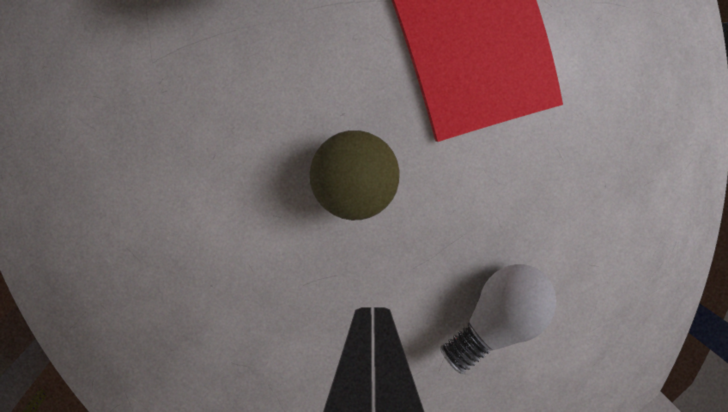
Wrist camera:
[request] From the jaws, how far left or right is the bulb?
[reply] Right by 8 cm.
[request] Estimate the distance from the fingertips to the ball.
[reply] 6 cm.
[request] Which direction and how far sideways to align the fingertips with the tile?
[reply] Right by 6 cm.
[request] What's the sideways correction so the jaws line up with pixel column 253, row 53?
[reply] Left by 6 cm.
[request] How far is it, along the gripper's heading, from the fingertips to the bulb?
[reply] 6 cm.
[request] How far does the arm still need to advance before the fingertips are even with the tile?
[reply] 12 cm.
